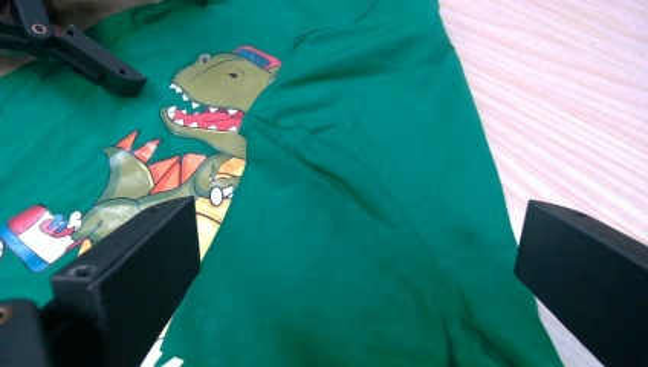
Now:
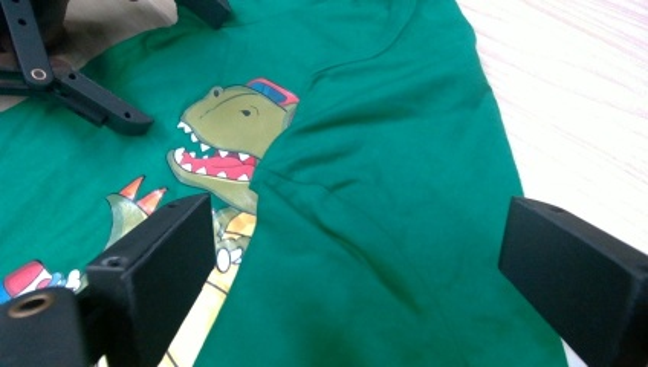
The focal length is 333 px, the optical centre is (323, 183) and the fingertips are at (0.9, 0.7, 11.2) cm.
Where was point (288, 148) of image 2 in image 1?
[273, 99]
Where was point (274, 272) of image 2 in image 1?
[263, 204]
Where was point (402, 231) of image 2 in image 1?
[378, 164]
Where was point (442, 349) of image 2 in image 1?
[415, 256]
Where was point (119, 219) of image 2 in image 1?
[117, 167]
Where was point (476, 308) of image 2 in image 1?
[444, 222]
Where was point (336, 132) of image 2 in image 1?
[317, 85]
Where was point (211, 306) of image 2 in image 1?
[206, 234]
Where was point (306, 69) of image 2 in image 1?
[287, 36]
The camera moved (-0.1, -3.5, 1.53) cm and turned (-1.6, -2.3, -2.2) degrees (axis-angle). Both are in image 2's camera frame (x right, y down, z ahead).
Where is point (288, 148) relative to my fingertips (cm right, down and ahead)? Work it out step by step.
Match in image 1: (273, 99)
Lens distortion: small
Corrected for the turn = (273, 99) rotated by (1.6, 2.3, 2.2) degrees = (290, 88)
Shift in y = 88 - 148 = -60 px
Pixels from centre = 88 - 183 = -95 px
Depth = (focal length * move down - pixels from centre * move ahead) / shift = (333 * (-3.5) - (-95) * 1.53) / (-60) = (-1165.5 - (-145.35)) / (-60) = -1020.15 / (-60) = 17.0 cm
Right of the camera = (x - centre x) * depth / focal length = (288 - 323) * 17.0 / 333 = -1.8 cm
Down from the camera = (y - centre y) * depth / focal length = (148 - 183) * 17.0 / 333 = -1.8 cm
From the fingertips = (right, down, depth) - fingertips = (-1.8, -1.8, 17.0) - (0.9, 0.7, 11.2) = (-2.7, -2.5, 5.8) cm
Between the fingers? no
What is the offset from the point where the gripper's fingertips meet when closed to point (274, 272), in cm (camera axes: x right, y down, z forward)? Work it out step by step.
Match in image 1: (263, 204)
Lens distortion: small
Corrected for the turn = (263, 204) rotated by (1.6, 2.3, 2.2) degrees = (276, 193)
Shift in y = 193 - 272 = -79 px
Pixels from centre = 193 - 183 = 10 px
Depth = (focal length * move down - pixels from centre * move ahead) / shift = (333 * (-3.5) - 10 * 1.53) / (-79) = (-1165.5 - 15.3) / (-79) = -1180.8 / (-79) = 14.9 cm
Right of the camera = (x - centre x) * depth / focal length = (274 - 323) * 14.9 / 333 = -2.2 cm
Down from the camera = (y - centre y) * depth / focal length = (272 - 183) * 14.9 / 333 = 4.0 cm
From the fingertips = (right, down, depth) - fingertips = (-2.2, 4.0, 14.9) - (0.9, 0.7, 11.2) = (-3.1, 3.3, 3.7) cm
Between the fingers? no
